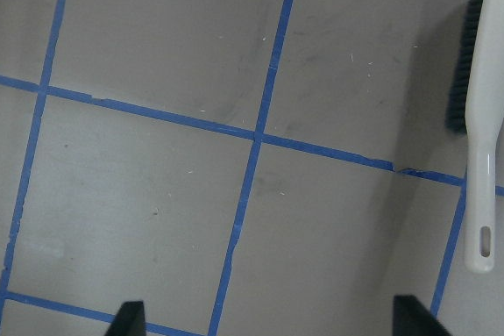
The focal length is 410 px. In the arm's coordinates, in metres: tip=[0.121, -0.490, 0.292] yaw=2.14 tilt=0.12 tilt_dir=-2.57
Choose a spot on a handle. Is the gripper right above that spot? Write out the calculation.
Handle: pixel (478, 255)
Spot straight below the gripper: (249, 216)
Offset right in the picture: about 0.204 m
Offset up in the picture: about -0.028 m
Picture right, in the arm's axes = (cos(yaw), sin(yaw)) = (cos(2.14), sin(2.14)) = (-0.539, 0.842)
Picture up, in the arm's axes = (-sin(yaw), cos(yaw)) = (-0.842, -0.539)
Move = offset right * picture right + offset up * picture up = 0.204 * (-0.539, 0.842) + (-0.028) * (-0.842, -0.539) = (-0.086, 0.187) m
New position = tip + move = (0.121, -0.490) + (-0.086, 0.187) = (0.035, -0.303) m
Distance to move = sqrt((-0.086)^2 + 0.187^2) = 0.206 m
Lined up (within 0.02 m)? 0.206 >= 0.02, so no
